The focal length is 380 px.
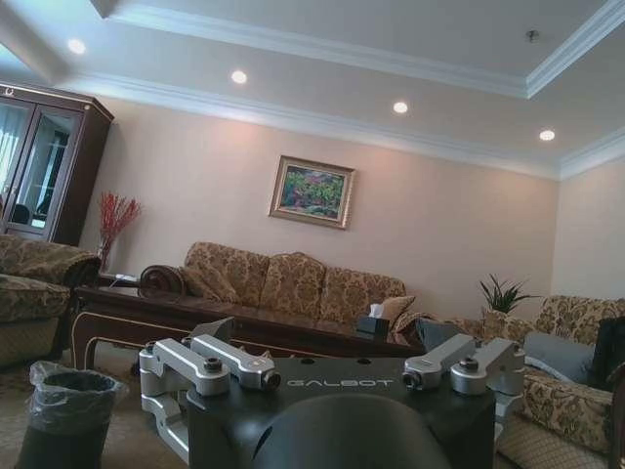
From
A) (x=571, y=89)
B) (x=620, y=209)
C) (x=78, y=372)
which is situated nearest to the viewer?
(x=78, y=372)

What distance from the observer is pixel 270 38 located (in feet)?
9.817

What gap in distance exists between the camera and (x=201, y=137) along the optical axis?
390.0 centimetres

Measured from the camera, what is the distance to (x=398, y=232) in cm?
384.0

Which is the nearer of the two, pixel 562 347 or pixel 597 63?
pixel 562 347

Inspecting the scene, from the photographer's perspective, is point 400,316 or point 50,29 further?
point 50,29

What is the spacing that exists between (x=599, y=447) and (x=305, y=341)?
1.111 metres

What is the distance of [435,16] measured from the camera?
254.1cm

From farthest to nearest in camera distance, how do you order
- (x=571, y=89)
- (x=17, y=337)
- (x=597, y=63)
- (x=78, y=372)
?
(x=571, y=89), (x=597, y=63), (x=17, y=337), (x=78, y=372)

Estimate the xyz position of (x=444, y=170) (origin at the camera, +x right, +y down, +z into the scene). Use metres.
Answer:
(1.428, -0.695, 3.958)

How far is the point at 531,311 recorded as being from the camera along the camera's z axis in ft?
12.388

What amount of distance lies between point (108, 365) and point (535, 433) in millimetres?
2303

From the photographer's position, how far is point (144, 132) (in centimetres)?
388.0

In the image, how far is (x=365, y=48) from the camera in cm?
299.2

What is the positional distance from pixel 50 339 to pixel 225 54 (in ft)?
8.161

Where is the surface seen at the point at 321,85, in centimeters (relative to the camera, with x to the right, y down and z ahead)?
(12.8, -136.1, 341.0)

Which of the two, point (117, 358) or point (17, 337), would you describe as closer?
point (17, 337)

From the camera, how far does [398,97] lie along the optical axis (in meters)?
3.366

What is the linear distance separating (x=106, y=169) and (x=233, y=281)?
5.870ft

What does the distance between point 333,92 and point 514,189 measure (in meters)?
2.145

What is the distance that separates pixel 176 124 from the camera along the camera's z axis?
3.909m

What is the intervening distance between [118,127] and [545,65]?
385.0 centimetres

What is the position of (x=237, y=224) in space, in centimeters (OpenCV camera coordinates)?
(-69.0, -12.9, 378.8)
